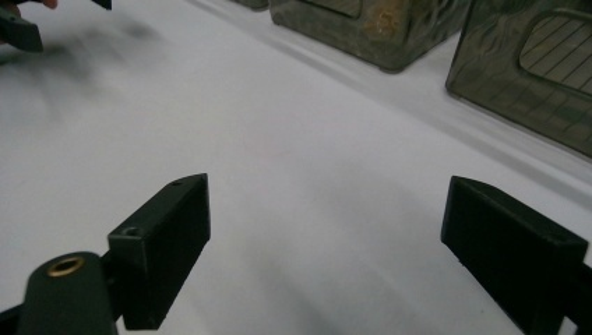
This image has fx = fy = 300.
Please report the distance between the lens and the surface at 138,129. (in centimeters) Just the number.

21.3

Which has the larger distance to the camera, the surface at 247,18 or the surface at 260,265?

surface at 247,18

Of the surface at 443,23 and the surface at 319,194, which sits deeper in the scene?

surface at 443,23

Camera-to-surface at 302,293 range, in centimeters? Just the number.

12.5

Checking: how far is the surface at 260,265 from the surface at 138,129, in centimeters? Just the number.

14.2

